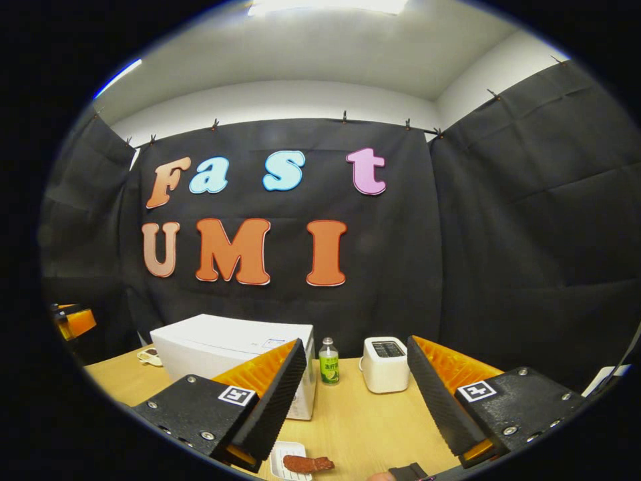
Q: please estimate depth for the point at (439, 241)
a. 48.6 cm
b. 95.5 cm
c. 34.7 cm
d. 68.1 cm
A: b
Q: Of the point at (185, 258) and the point at (386, 363), which is a longer way from the camera?
a. the point at (185, 258)
b. the point at (386, 363)
A: a
Q: Which is nearer in depth, the point at (388, 87) or the point at (190, 306)?
a. the point at (190, 306)
b. the point at (388, 87)
A: a
Q: I need to know which of the point at (501, 258) and the point at (346, 300) is farther from the camera.
a. the point at (346, 300)
b. the point at (501, 258)
A: a
